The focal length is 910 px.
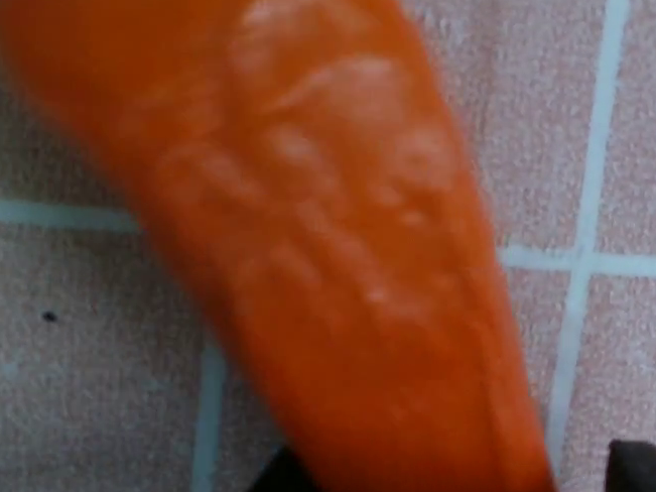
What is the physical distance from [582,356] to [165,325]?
0.057 metres

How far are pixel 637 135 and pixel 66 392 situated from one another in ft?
0.268

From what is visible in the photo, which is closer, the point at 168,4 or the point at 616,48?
the point at 168,4

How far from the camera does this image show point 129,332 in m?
0.119

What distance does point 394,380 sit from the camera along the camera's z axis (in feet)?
0.307

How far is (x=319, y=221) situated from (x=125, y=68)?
22 millimetres

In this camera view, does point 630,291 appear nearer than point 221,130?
No

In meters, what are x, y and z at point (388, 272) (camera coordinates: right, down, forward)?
(0.006, 0.003, 0.092)

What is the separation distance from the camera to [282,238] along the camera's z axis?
0.090 m

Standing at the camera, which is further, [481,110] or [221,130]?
[481,110]

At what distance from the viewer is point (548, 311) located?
0.123 m

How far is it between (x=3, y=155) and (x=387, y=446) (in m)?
0.058

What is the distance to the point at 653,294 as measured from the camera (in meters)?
0.125

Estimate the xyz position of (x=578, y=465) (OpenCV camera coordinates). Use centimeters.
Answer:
(3.6, 3.2, 12.8)

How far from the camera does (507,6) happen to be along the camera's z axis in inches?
4.61

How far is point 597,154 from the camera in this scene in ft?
0.398

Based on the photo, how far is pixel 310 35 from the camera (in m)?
0.087

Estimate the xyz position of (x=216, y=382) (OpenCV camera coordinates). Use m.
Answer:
(-0.014, 0.018, 0.121)

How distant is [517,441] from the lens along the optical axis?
0.324 ft

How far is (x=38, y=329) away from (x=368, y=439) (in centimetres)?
4.6

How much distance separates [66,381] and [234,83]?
0.050m
